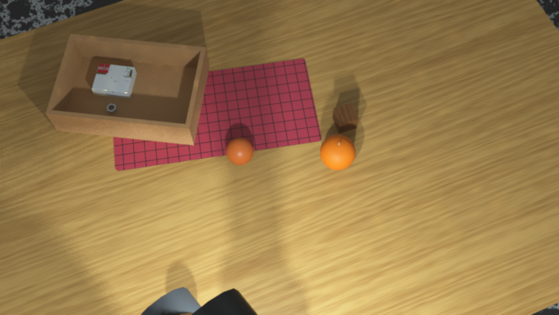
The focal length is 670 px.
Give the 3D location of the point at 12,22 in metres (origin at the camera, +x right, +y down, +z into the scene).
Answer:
(-1.034, -0.520, 2.573)

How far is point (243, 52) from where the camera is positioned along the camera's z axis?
1520 millimetres

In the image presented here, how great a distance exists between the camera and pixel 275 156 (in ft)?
4.615

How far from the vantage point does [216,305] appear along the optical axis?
0.723 meters

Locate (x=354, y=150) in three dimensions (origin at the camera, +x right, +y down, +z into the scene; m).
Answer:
(0.152, -0.015, 1.355)

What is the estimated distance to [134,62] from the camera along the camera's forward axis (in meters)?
1.505

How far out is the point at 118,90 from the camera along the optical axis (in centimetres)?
144.3

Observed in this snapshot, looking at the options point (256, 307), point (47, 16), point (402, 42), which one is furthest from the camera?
point (47, 16)

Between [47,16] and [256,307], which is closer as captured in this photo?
[256,307]

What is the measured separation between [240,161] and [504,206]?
54.5cm

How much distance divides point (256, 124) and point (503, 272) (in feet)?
1.922

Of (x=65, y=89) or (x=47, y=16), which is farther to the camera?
(x=47, y=16)

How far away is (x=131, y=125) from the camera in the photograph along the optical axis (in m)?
1.367

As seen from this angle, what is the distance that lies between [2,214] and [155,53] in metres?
0.463

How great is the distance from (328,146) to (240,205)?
0.707 feet

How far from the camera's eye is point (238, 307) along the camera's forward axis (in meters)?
0.732

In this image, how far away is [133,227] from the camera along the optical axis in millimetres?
1341
